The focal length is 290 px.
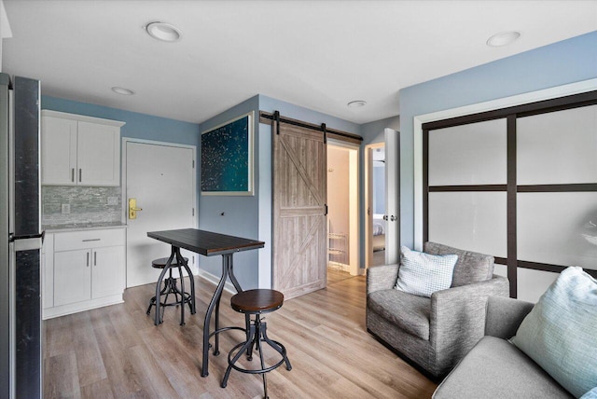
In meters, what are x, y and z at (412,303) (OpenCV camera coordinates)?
(0.90, 0.82, 2.28)

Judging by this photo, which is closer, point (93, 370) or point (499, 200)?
point (93, 370)

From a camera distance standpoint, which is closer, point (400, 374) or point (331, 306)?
point (400, 374)

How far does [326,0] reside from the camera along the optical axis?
1.74 m

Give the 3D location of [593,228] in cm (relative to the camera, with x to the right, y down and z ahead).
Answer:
(214, 21, 211)

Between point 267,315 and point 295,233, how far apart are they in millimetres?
1046

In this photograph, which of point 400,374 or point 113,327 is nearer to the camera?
point 400,374

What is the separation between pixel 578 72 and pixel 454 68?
857 millimetres

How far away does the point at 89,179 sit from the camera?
11.4 feet

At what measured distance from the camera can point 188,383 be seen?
6.37ft

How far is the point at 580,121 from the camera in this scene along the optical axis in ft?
7.06

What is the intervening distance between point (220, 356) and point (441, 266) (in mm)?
1919

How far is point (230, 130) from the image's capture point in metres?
3.84

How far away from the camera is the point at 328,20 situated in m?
1.94

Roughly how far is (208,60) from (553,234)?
3150 millimetres

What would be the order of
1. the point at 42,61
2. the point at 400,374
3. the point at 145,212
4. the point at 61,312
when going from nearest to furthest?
the point at 400,374, the point at 42,61, the point at 61,312, the point at 145,212

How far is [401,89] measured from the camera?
125 inches

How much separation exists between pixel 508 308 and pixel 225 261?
6.02ft

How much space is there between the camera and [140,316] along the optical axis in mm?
3031

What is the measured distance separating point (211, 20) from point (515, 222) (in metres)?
2.84

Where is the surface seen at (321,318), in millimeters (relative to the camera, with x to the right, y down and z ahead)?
(237, 1232, 3010)

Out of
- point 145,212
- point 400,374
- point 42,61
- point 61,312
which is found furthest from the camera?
point 145,212

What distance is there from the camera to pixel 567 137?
2215mm
